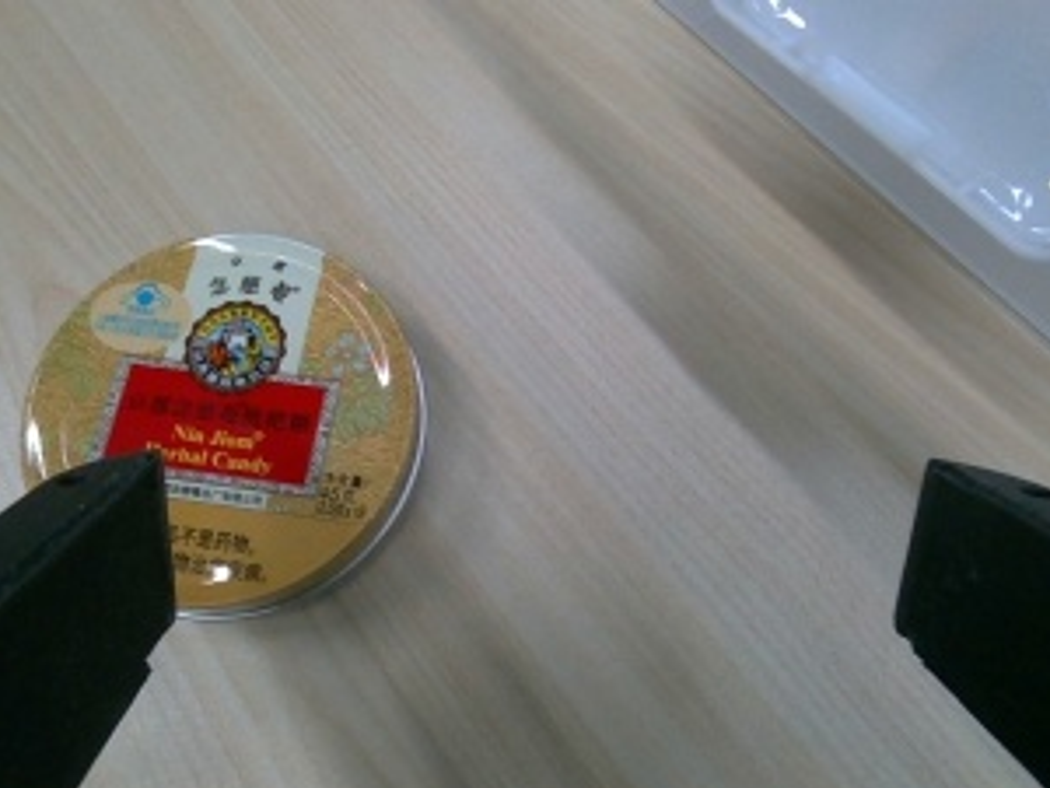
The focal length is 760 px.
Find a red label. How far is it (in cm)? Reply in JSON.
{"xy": [239, 436], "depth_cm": 13.0}
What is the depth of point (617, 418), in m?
0.15
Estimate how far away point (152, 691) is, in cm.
13.8
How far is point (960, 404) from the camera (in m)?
0.15
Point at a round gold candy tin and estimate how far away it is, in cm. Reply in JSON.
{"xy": [229, 362], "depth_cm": 13.4}
